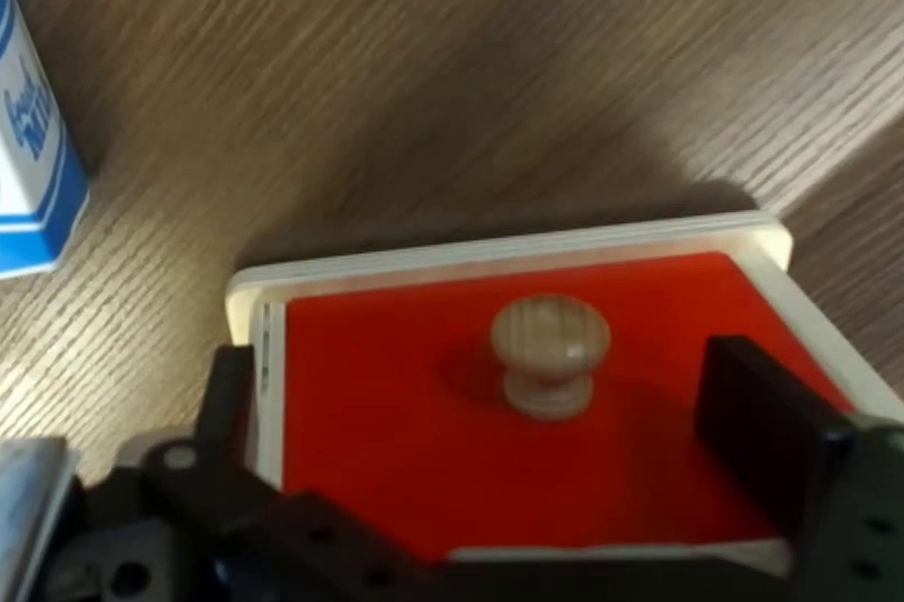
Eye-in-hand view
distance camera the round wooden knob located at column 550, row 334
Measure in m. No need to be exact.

about 0.16 m

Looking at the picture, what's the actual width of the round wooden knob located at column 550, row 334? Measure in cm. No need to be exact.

about 2 cm

